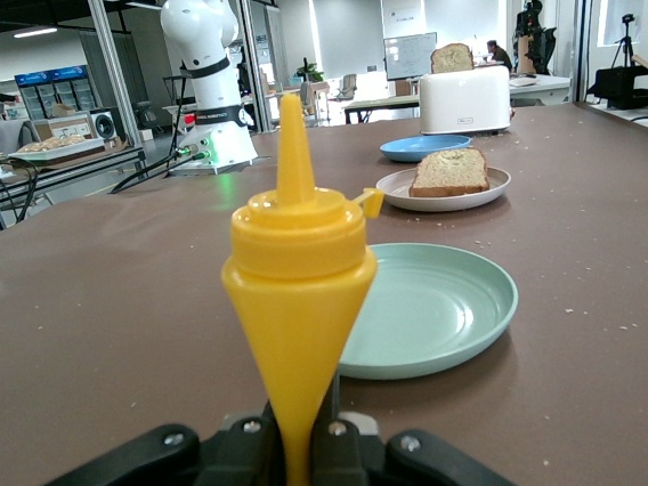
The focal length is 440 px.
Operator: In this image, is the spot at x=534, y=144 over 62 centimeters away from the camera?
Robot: Yes
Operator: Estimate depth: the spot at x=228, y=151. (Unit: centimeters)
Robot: 110.4 centimeters
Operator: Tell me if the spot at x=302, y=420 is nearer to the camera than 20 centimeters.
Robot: Yes
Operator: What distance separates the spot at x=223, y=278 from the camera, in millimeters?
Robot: 117 millimeters
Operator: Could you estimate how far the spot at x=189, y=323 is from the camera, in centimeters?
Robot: 40.5 centimeters
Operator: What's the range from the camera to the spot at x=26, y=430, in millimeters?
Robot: 299 millimeters
